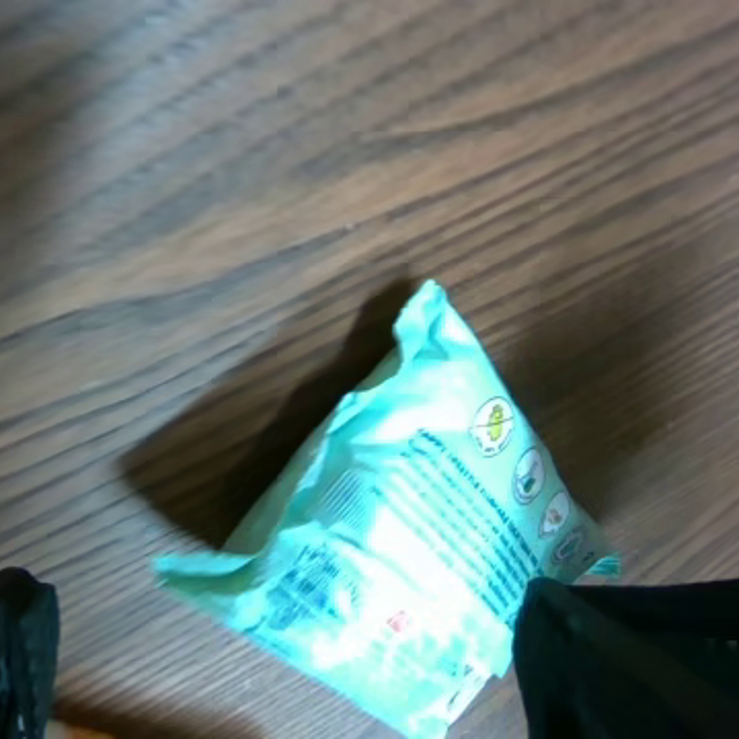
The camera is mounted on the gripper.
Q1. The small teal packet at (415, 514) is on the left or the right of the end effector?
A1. Going by the photo, right.

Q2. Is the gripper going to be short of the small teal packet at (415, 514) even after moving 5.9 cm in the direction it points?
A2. No.

